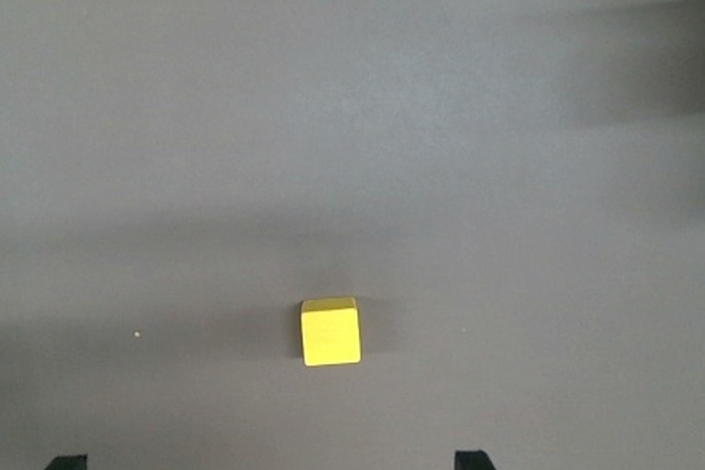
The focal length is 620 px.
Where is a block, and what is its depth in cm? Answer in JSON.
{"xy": [329, 329], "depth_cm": 54.6}
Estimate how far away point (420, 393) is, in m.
0.596
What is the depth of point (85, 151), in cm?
57.2
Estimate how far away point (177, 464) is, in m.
0.612
